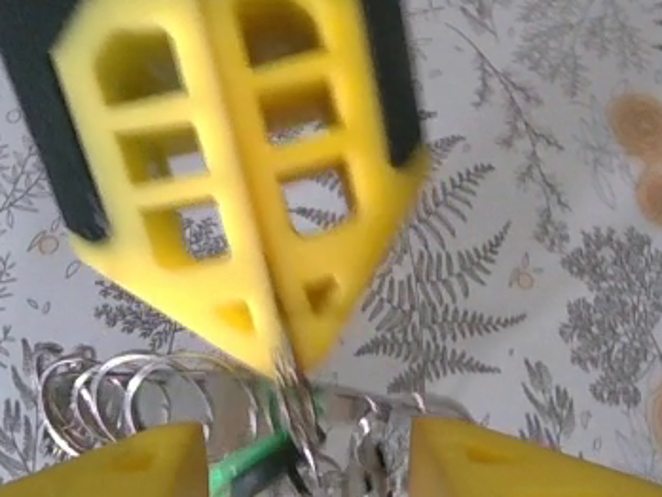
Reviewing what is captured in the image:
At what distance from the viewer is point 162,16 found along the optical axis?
90 millimetres

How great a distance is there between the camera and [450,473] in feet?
0.255

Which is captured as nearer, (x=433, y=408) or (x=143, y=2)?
(x=143, y=2)

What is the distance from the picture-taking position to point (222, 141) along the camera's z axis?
95 millimetres

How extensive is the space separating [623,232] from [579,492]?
0.303 meters

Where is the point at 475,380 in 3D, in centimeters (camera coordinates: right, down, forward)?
(5.9, 5.3, 31.2)

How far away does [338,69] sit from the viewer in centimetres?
9.6

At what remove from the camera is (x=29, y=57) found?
92mm

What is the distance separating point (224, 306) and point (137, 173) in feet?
0.073

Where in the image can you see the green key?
(249, 463)

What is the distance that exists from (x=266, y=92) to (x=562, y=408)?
0.846 ft

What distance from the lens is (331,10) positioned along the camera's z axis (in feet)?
0.306

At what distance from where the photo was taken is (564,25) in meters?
0.395

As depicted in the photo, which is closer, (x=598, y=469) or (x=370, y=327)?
(x=598, y=469)

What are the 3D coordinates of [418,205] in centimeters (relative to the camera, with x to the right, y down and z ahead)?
(3.9, -2.0, 33.6)

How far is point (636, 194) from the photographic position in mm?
363

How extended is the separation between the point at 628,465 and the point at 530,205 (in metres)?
0.116

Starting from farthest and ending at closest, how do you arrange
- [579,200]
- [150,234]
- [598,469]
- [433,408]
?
[579,200] → [433,408] → [150,234] → [598,469]
